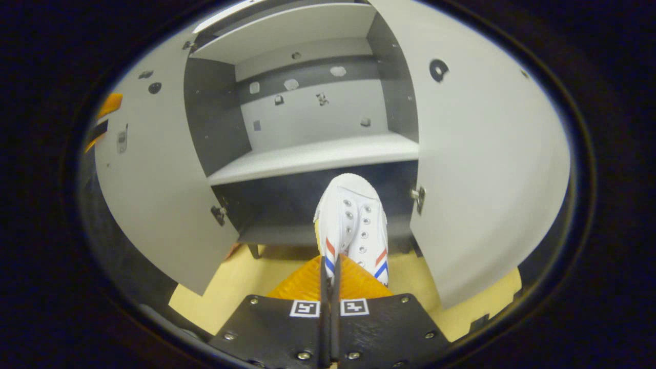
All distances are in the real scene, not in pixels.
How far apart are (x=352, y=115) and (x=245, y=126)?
378 mm

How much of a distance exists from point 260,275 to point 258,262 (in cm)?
5.1

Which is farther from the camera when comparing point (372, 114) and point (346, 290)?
point (372, 114)

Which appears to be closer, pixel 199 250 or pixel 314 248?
pixel 199 250

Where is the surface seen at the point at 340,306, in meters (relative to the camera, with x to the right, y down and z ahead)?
(0.006, 0.070, 0.065)

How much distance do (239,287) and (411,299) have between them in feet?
1.486

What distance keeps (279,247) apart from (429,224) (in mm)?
402

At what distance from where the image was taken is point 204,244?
24.4cm

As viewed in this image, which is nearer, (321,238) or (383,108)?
(321,238)

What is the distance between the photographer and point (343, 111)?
18.22 inches

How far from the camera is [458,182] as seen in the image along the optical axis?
0.510 ft

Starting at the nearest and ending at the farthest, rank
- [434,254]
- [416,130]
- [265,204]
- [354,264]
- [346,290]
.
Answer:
1. [346,290]
2. [354,264]
3. [434,254]
4. [416,130]
5. [265,204]

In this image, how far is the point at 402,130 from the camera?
14.40 inches

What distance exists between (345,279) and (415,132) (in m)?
0.318

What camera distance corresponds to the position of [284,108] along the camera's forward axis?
0.466 m

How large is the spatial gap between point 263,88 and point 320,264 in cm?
58.1

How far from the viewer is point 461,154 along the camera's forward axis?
0.141 metres

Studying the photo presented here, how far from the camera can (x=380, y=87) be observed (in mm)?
406

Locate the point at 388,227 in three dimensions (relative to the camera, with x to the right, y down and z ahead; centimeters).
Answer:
(12.7, 9.5, 32.2)

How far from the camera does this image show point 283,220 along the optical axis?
39.6 cm

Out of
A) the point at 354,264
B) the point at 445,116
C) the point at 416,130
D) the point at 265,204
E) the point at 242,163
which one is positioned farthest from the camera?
the point at 265,204

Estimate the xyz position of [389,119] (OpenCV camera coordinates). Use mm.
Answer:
(186, -240, 440)

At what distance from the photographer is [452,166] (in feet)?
0.541
